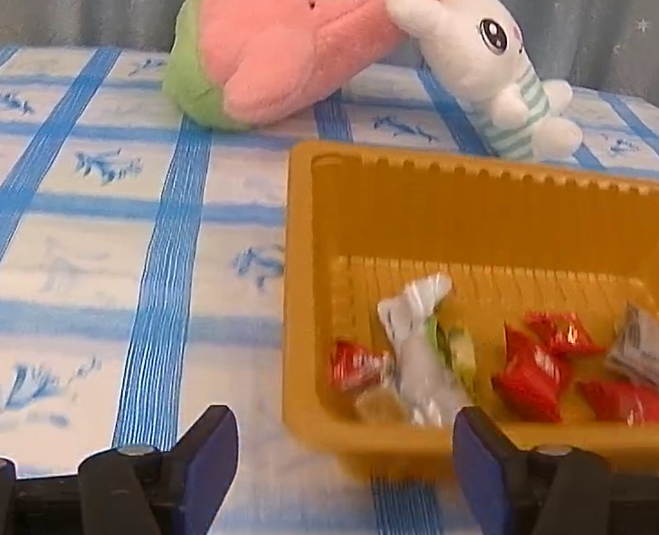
farthest of the counter @ column 23, row 263 and the small red candy @ column 358, row 363 = the counter
pixel column 306, row 501 z distance from camera = 275 millimeters
pixel column 386, row 510 z-depth = 277 millimeters
spatial distance the orange tray @ column 555, row 218 to pixel column 584, row 298 = 54 millimeters
measured depth of the orange tray @ column 555, row 218 = 408 millimeters
pixel column 9, row 49/pixel column 584, row 298 closer to camera = pixel column 584, row 298
